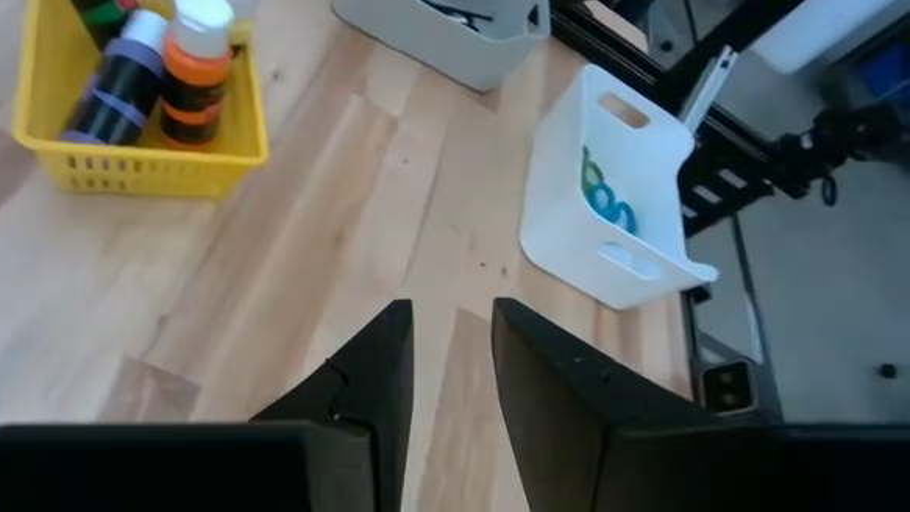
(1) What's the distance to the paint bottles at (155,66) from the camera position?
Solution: Approximately 0.284 m.
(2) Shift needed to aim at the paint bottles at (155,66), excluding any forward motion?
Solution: Left: 0.157 m; up: 0.049 m.
